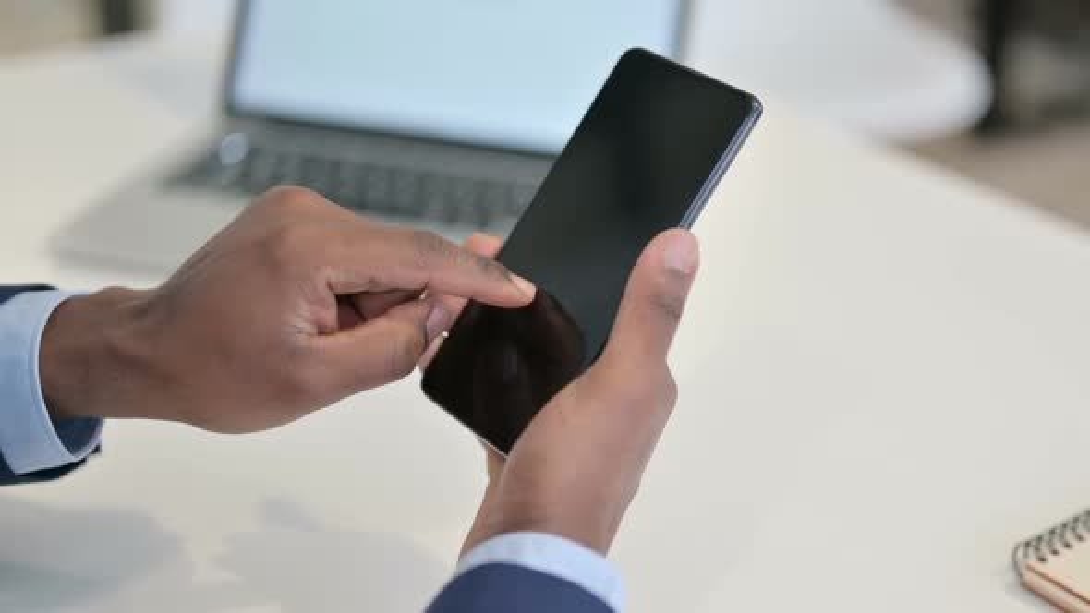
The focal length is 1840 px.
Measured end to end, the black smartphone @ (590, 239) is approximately 18cm.
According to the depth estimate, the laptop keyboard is 109cm from the camera.
